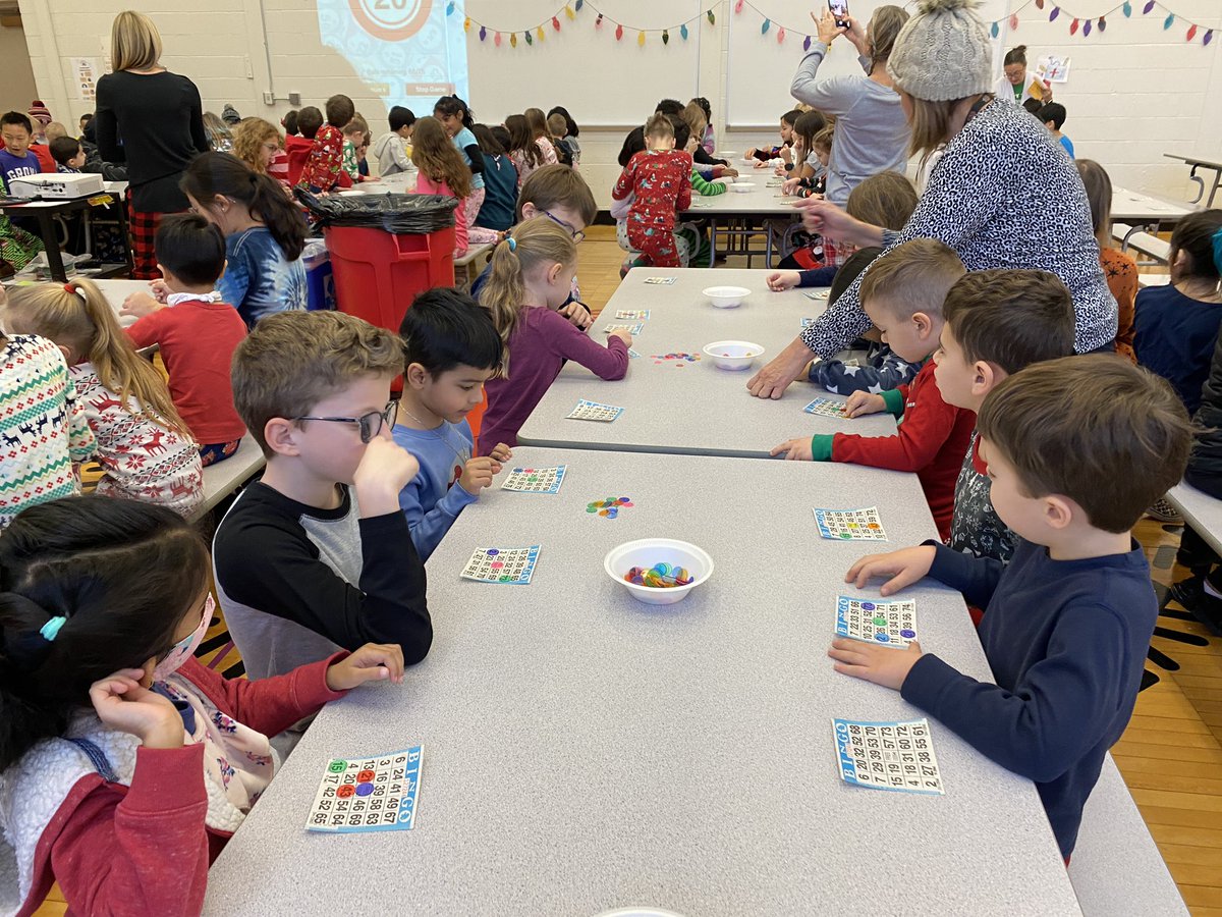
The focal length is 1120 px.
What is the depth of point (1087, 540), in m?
1.370
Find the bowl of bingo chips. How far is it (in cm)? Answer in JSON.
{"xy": [658, 569], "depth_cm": 163.1}
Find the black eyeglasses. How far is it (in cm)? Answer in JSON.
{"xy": [365, 421], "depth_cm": 160.1}
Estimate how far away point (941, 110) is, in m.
2.294
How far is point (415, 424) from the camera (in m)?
2.086
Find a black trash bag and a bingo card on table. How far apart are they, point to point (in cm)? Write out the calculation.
Black trash bag: at (383, 212), depth ≈ 383.0 cm
Bingo card on table: at (368, 794), depth ≈ 124.6 cm
Difference across the image ≈ 131.5 cm
Depth difference = 383.0 - 124.6 = 258.4 cm
Distance = √(difference across the image² + depth difference²) = √(131.5² + 258.4²) = 289.9 cm
